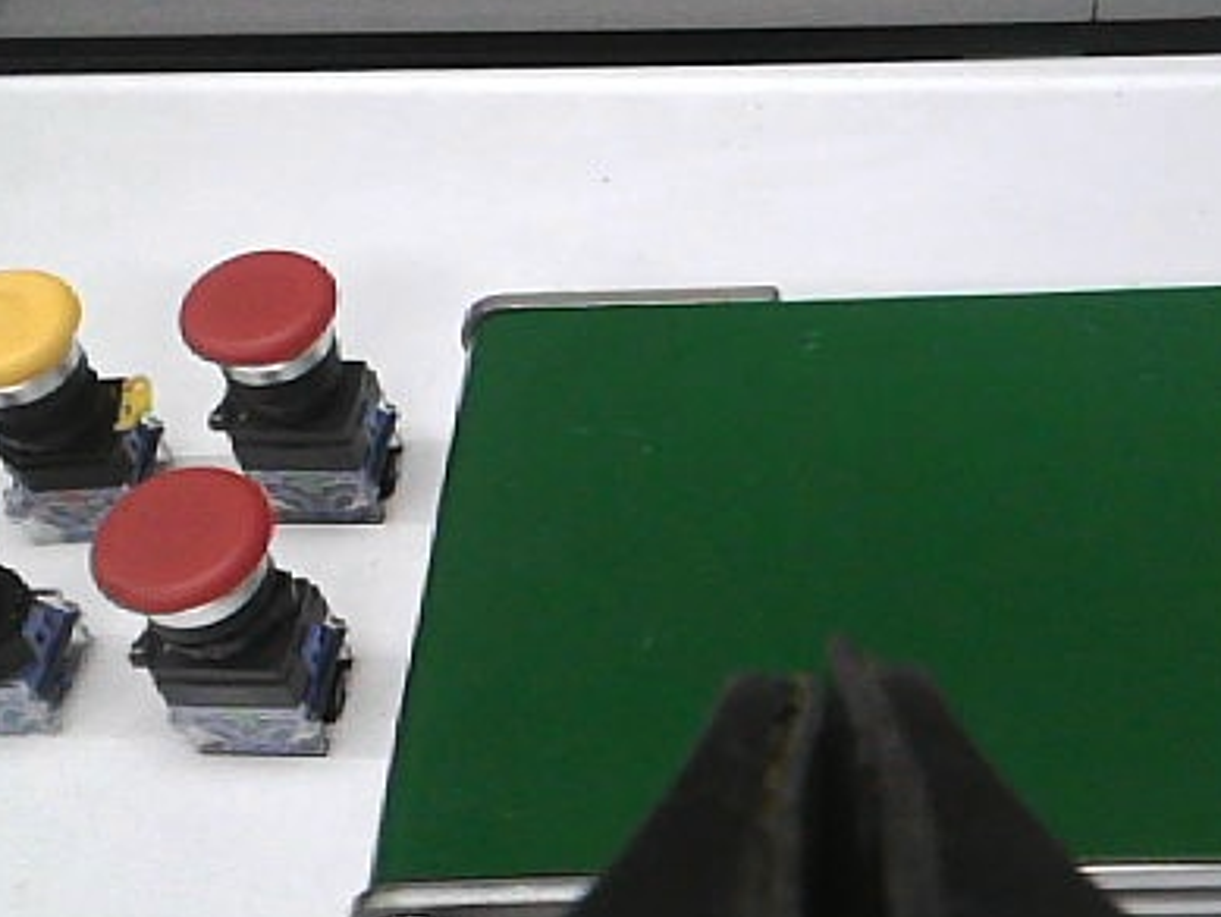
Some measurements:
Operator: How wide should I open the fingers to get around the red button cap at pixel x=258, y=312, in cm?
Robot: ~3.7 centimeters
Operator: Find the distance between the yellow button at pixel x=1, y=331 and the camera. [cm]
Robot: ~37.6 centimeters
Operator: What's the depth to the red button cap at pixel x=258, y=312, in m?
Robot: ~0.378 meters
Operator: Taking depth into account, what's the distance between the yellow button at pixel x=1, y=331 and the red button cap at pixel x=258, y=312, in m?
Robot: ~0.061 meters
